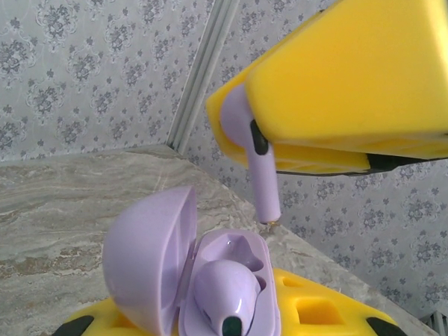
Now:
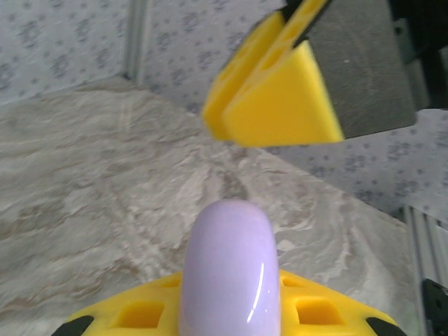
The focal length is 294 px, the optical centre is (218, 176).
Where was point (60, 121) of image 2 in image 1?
[110, 175]
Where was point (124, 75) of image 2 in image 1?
[170, 144]
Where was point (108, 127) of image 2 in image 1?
[150, 187]
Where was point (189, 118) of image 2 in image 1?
[222, 190]
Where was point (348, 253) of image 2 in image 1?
out of view
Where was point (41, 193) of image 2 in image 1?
[83, 236]
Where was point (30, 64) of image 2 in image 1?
[96, 125]
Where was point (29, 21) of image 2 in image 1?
[106, 92]
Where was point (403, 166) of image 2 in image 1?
[434, 269]
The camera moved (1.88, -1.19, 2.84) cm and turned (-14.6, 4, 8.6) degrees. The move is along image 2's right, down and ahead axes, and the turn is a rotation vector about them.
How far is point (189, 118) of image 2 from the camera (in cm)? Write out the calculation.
Match in image 1: (222, 190)
Lens distortion: small
Without the rotation = (222, 190) rotated by (14.6, -4, -8.6) degrees = (198, 115)
Shift in x = 198 - 189 = 9 px, too small to triangulate
Estimated depth ~ 64.2 cm
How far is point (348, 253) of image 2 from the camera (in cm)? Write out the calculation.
Match in image 1: out of view, so can't triangulate
Estimated depth ~ 45.7 cm
